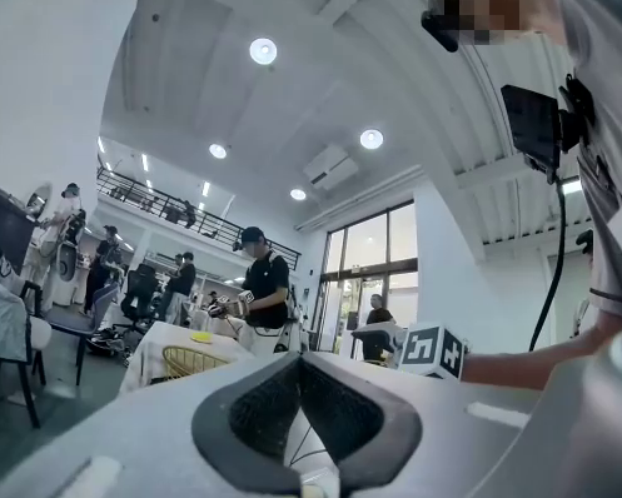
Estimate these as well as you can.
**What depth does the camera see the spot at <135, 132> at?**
14.2 feet.

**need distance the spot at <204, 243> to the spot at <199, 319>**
12.0 feet.

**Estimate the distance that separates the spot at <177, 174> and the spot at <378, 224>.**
24.4 feet.

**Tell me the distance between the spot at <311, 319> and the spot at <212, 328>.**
13.5 feet.

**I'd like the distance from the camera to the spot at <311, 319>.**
19.0 feet.

